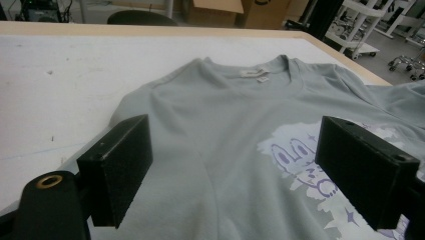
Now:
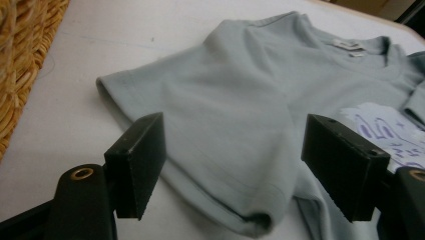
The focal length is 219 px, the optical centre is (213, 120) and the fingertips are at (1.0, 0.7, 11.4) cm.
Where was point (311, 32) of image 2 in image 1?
[217, 73]
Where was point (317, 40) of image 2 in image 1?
[224, 79]
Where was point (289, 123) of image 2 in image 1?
[207, 186]
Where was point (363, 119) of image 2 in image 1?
[279, 146]
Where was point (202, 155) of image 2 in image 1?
out of view
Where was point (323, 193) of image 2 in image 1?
out of view
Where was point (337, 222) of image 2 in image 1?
out of view
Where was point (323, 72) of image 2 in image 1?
[235, 110]
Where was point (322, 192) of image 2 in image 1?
out of view
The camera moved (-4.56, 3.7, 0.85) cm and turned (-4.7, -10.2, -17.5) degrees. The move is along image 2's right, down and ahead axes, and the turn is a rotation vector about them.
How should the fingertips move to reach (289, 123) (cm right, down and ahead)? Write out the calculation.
Same point in image 1: (207, 186)
Lens distortion: small
Without the rotation = (207, 186) rotated by (4.7, 10.2, 17.5) degrees = (229, 168)
Shift in x = 229 - 289 = -60 px
Pixels from centre = 229 - 213 = 16 px
Depth = (focal length * move right - pixels from centre * move ahead) / shift = (219 * (-4.56) - 16 * 0.85) / (-60) = (-998.64 - 13.6) / (-60) = -1012.24 / (-60) = 16.9 cm
Right of the camera = (x - centre x) * depth / focal length = (289 - 213) * 16.9 / 219 = 5.9 cm
Down from the camera = (y - centre y) * depth / focal length = (123 - 120) * 16.9 / 219 = 0.2 cm
Offset = (right, down, depth) - fingertips = (5.9, 0.2, 16.9) - (1.0, 0.7, 11.4) = (4.9, -0.5, 5.5) cm
If I closed now, would that point be between the fingertips? no
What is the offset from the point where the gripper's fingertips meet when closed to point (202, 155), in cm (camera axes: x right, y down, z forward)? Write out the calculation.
Same point in image 1: out of view, so can't triangulate
Depth ~ 13.6 cm
Right of the camera = (x - centre x) * depth / focal length = (202 - 213) * 13.6 / 219 = -0.7 cm
Down from the camera = (y - centre y) * depth / focal length = (155 - 120) * 13.6 / 219 = 2.2 cm
Offset = (right, down, depth) - fingertips = (-0.7, 2.2, 13.6) - (1.0, 0.7, 11.4) = (-1.7, 1.5, 2.2) cm
If I closed now, would that point be between the fingertips? no
